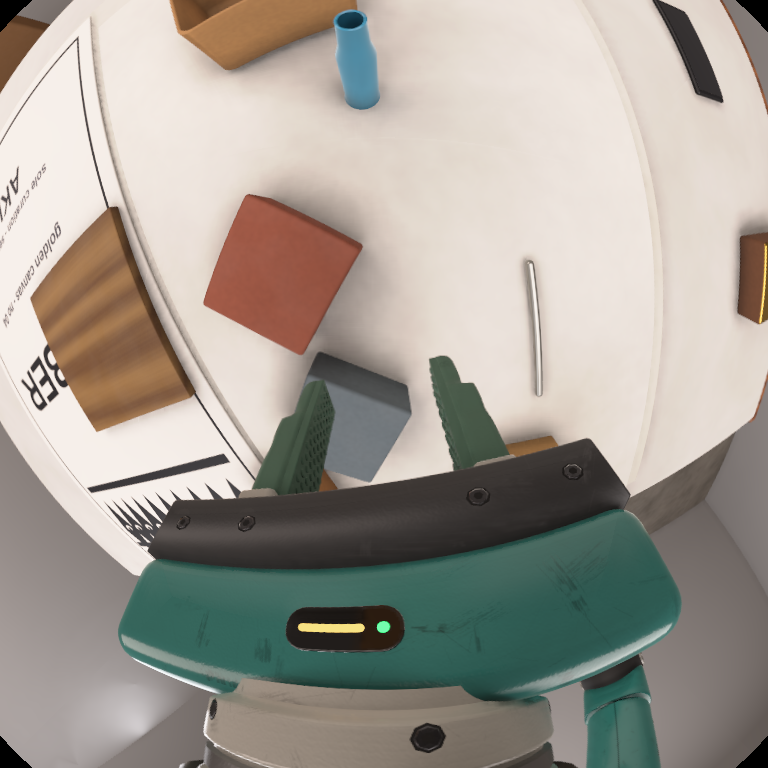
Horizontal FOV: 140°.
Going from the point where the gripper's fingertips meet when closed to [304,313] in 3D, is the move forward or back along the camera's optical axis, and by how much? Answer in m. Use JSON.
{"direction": "forward", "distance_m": 0.058}

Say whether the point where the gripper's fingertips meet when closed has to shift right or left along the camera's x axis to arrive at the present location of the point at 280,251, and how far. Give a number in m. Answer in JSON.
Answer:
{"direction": "left", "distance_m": 0.067}

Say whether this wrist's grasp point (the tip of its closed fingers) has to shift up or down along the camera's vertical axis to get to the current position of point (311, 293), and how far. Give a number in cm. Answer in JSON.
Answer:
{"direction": "up", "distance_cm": 6.3}

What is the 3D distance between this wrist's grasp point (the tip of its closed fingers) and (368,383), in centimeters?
11.1

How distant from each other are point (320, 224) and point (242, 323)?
0.302 feet

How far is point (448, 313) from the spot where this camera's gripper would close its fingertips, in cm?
13.8

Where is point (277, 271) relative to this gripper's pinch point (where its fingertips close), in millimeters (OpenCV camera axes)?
(-70, -78, 43)

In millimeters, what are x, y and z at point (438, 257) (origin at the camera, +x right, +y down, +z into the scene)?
(44, -103, 238)

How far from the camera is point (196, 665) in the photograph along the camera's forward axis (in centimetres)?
3.1

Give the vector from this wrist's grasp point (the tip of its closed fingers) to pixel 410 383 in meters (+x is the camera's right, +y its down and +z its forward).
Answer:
(0.027, -0.002, 0.141)

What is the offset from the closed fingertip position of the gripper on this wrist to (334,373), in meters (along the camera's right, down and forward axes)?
(-0.038, -0.010, 0.100)

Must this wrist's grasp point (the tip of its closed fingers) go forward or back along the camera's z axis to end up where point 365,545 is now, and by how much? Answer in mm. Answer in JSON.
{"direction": "back", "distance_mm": 100}

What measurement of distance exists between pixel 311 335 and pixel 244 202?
0.107m

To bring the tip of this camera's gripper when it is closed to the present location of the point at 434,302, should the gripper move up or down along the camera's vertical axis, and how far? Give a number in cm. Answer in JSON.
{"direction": "up", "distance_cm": 7.0}

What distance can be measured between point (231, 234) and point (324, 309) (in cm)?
8.7

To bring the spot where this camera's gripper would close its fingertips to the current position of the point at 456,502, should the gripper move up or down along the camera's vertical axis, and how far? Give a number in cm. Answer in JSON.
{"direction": "down", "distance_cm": 2.2}

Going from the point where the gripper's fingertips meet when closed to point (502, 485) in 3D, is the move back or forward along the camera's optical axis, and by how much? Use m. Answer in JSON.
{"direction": "back", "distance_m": 0.095}

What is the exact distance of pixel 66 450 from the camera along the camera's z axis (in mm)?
355

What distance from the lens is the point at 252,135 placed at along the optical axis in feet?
0.600

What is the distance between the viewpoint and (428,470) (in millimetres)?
349
